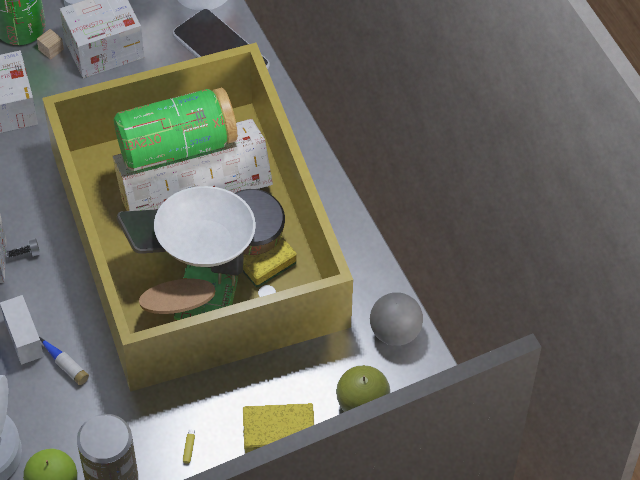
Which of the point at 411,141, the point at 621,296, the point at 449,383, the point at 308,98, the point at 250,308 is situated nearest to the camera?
the point at 449,383

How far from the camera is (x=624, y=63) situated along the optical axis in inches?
92.02

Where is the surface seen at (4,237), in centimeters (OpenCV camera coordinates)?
(-42.1, -0.3, 256.9)

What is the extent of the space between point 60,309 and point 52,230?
125 millimetres

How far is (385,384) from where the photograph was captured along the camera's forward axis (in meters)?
2.42

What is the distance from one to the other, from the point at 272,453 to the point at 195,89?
69.6 centimetres

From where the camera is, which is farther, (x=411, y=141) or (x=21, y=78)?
(x=411, y=141)

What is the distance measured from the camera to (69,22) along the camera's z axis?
2.70 metres

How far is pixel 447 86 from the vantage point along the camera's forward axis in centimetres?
292.1

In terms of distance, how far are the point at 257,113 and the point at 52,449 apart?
23.46 inches

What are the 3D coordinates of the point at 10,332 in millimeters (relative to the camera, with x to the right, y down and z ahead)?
(-398, 119, 2477)

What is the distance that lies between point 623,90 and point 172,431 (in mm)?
706

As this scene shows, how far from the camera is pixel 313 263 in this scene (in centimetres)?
257.2

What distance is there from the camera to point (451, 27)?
281.1 centimetres

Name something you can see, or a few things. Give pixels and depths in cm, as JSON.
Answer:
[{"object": "coaster", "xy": [177, 296], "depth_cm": 247.5}, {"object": "marker", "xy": [66, 363], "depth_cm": 246.9}]

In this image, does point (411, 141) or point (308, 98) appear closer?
point (411, 141)

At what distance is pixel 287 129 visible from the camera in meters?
2.55

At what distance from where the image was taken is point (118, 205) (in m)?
2.62
